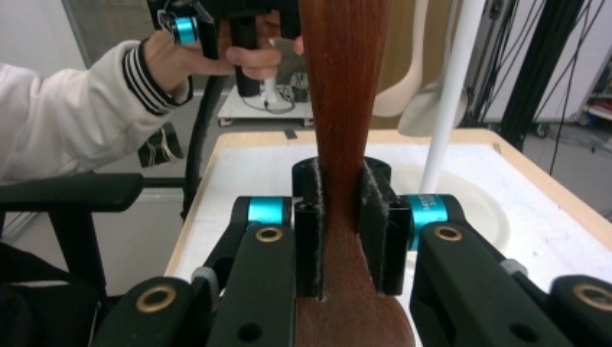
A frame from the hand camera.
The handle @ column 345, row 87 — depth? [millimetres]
75
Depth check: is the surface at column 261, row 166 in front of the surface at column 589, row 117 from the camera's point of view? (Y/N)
Y.
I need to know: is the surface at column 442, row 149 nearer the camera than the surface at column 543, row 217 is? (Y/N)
Y.
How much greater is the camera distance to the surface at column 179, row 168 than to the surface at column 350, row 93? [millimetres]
1640
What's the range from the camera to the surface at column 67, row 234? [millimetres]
518
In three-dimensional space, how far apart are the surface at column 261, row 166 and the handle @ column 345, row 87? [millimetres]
459
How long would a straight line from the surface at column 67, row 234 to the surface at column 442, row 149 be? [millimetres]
592
